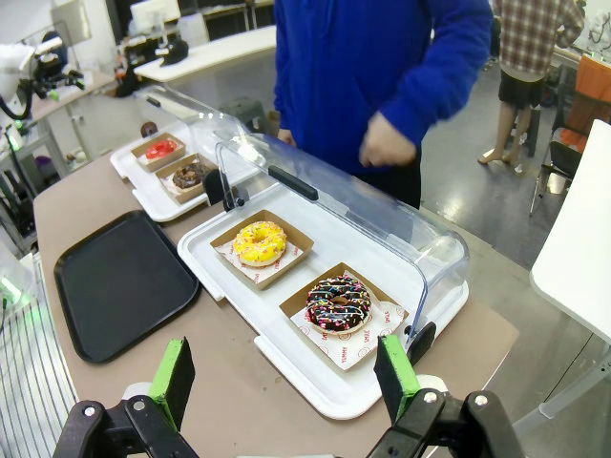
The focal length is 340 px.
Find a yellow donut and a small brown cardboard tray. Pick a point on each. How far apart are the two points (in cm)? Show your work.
Yellow donut: at (260, 243), depth ≈ 58.2 cm
Small brown cardboard tray: at (296, 238), depth ≈ 60.2 cm
Gap in the image plane ≈ 6.2 cm
Depth gap = 60.2 − 58.2 = 2.0 cm
Total distance = √(gap in the image plane² + depth gap²) = √(6.2² + 2.0²) = 6.5 cm
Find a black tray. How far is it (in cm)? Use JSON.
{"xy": [124, 281], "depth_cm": 59.7}
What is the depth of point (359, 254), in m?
0.593
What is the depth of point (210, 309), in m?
0.539
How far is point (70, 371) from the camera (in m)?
0.453
